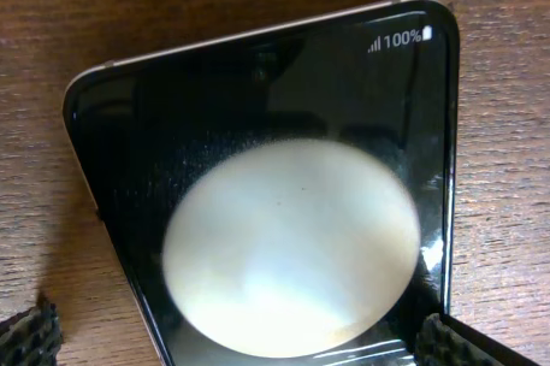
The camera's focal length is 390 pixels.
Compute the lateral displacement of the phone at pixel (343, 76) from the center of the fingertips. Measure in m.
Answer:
right by 0.018 meters
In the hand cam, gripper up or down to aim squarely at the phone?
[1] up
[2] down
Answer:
1
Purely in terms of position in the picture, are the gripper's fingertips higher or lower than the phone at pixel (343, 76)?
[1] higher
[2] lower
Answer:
2
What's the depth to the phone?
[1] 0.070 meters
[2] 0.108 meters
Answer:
1
